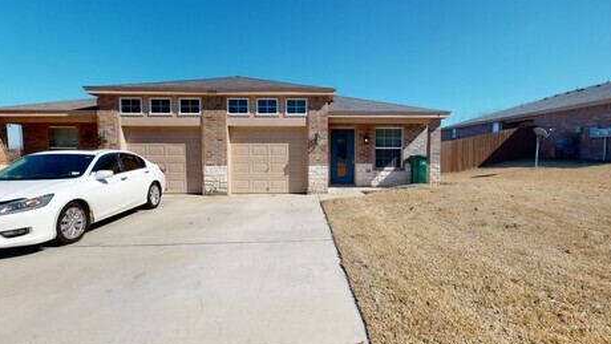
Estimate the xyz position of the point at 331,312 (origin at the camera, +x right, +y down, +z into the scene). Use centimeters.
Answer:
(25, 129, 284)

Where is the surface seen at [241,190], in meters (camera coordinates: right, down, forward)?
(-2.06, 0.60, 10.20)

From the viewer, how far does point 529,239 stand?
14.7 ft

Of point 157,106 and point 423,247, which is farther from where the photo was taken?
point 157,106

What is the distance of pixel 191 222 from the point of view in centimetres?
628

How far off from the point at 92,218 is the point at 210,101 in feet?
17.2

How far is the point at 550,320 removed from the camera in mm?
2448

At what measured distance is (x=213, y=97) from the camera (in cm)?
976

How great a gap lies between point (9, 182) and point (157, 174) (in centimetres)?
291

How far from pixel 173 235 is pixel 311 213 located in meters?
2.91

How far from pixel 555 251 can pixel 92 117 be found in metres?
12.5

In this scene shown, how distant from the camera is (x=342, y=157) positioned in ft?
37.9

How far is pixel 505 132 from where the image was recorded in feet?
56.5

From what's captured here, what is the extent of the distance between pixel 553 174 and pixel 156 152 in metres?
15.0

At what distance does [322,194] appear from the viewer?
984 cm

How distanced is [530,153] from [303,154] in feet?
50.4

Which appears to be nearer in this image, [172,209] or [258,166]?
[172,209]

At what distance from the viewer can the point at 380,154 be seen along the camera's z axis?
1148 cm

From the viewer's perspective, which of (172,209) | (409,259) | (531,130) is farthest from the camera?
(531,130)

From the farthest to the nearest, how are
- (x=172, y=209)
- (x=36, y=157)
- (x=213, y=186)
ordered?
(x=213, y=186), (x=172, y=209), (x=36, y=157)

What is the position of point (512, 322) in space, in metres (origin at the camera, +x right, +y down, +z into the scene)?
(1.69, 1.22, 2.46)

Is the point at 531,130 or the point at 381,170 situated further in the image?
the point at 531,130

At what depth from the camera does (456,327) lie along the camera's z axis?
7.94ft
